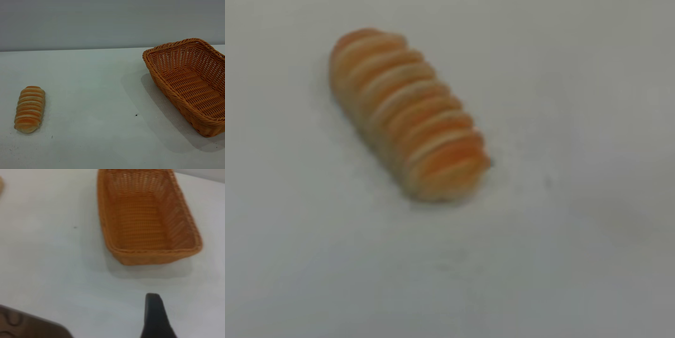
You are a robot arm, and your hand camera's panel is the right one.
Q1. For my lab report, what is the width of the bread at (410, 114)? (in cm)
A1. 6.5

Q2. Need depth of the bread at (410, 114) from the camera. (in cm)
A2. 48.7

